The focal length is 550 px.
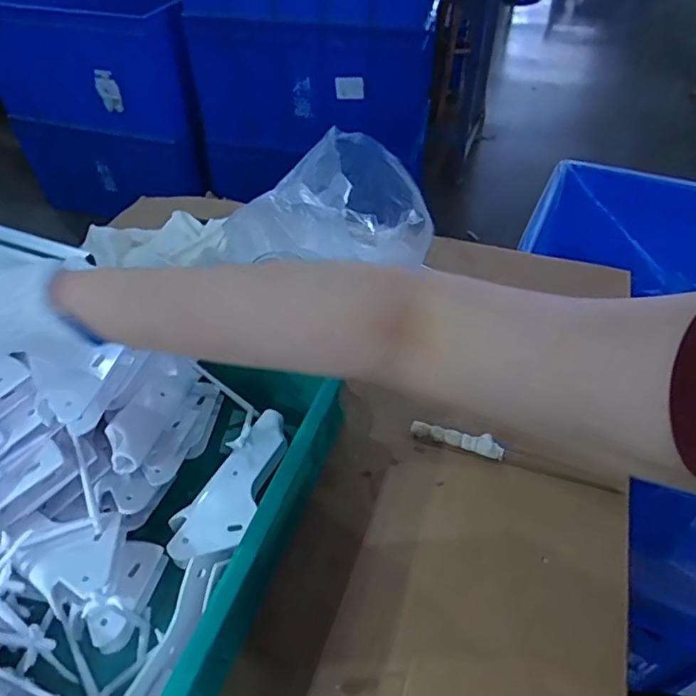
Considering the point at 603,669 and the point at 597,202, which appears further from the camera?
the point at 597,202

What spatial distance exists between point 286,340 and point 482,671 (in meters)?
0.26

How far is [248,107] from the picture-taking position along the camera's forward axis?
1.70 metres

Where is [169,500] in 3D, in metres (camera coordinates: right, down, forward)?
(-0.153, 0.131, 0.471)

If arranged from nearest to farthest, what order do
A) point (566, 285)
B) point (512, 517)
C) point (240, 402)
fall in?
point (512, 517) < point (240, 402) < point (566, 285)

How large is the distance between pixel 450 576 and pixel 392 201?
1.495 feet

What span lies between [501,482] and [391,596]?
0.14m

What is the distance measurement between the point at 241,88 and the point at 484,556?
5.242 ft

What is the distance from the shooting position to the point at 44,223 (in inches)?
85.99

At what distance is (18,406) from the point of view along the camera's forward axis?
1.341 feet

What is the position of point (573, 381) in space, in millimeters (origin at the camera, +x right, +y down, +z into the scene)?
(116, 17, 282)

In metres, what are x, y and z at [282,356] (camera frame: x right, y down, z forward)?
(-0.042, 0.006, 0.349)

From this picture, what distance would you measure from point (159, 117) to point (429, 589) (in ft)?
5.77

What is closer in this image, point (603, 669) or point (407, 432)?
point (603, 669)

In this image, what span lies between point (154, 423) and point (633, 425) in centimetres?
34.5

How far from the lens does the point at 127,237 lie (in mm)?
702

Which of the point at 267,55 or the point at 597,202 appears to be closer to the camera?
the point at 597,202

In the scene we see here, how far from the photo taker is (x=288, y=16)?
4.772 feet

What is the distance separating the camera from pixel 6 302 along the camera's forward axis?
1.007 feet

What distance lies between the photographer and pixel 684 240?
91.7cm

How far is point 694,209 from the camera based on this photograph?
2.906 ft

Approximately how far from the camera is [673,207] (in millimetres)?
894

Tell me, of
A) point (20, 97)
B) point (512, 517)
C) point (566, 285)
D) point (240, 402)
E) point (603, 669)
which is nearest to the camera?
point (603, 669)
